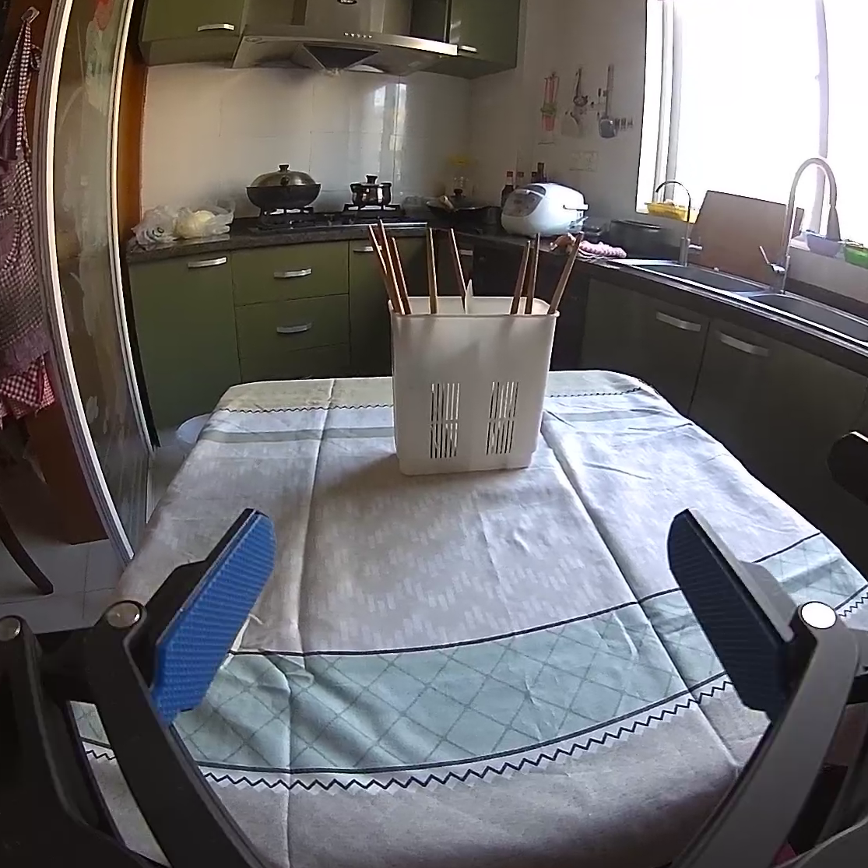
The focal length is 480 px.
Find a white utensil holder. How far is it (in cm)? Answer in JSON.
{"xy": [467, 376], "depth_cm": 41.3}
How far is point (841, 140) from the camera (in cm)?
105.5
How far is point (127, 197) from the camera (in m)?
1.529
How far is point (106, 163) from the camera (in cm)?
106.2
